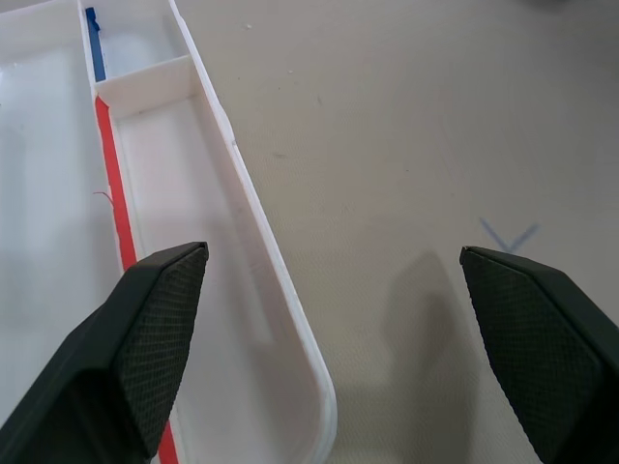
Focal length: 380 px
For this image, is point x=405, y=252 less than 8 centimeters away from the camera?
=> No.
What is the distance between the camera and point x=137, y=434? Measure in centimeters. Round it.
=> Roughly 6 centimeters.
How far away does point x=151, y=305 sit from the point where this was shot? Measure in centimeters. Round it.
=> Roughly 7 centimeters.
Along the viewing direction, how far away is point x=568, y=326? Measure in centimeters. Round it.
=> Roughly 6 centimeters.
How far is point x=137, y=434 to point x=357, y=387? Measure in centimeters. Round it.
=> Roughly 5 centimeters.
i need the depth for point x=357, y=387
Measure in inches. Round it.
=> Roughly 4 inches.
